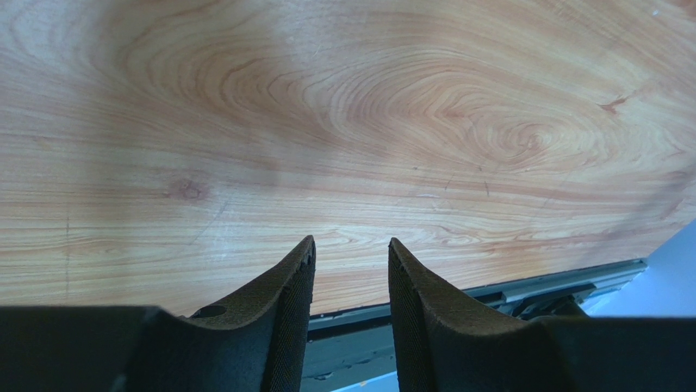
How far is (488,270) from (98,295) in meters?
0.309

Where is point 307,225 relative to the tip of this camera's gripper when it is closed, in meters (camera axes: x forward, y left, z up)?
(0.040, 0.024, 0.005)

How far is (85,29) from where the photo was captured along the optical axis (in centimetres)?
9.5

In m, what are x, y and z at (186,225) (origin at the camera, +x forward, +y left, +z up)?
(0.155, 0.074, -0.011)

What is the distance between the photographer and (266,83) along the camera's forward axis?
0.414 ft

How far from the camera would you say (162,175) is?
0.134m

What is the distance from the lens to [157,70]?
0.109 metres

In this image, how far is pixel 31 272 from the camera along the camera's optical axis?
13.9cm

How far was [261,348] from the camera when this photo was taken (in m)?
0.061

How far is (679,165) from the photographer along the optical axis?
1.203 feet

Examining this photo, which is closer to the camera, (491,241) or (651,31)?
(651,31)

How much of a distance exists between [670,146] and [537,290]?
0.224m

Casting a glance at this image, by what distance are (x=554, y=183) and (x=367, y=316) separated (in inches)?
7.42

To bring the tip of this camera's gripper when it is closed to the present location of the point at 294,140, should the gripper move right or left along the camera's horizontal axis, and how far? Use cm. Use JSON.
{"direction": "left", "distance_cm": 2.4}

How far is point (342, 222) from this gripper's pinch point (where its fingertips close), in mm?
50

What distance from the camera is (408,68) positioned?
147 millimetres

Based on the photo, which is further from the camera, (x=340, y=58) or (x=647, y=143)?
(x=647, y=143)

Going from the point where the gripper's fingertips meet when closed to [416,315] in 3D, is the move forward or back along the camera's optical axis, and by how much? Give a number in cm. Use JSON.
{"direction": "back", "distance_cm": 6.8}

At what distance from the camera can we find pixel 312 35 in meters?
0.121

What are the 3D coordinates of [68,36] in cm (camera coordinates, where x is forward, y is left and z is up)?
(9.5, 7.7, 4.4)

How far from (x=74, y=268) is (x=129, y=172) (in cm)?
5.5

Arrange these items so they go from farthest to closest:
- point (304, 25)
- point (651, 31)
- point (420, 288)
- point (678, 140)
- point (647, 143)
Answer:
point (678, 140)
point (647, 143)
point (651, 31)
point (304, 25)
point (420, 288)

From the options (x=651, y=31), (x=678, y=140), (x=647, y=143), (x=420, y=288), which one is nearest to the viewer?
(x=420, y=288)

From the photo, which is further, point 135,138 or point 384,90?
point 384,90

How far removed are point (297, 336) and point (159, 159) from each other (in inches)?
3.26

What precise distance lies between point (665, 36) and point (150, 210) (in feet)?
0.949

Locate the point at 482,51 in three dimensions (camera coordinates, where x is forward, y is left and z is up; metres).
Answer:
(0.157, -0.058, 0.066)
